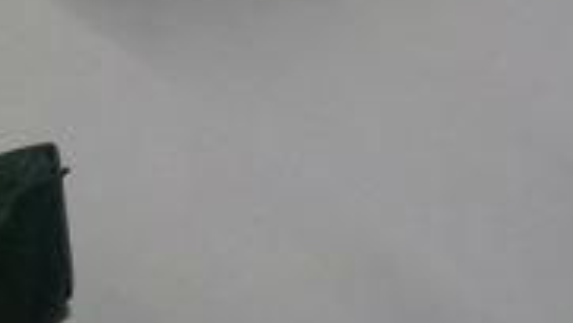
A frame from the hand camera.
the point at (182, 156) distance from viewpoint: 0.207 metres
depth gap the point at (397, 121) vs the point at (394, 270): 0.044 metres
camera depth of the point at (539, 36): 0.293 metres
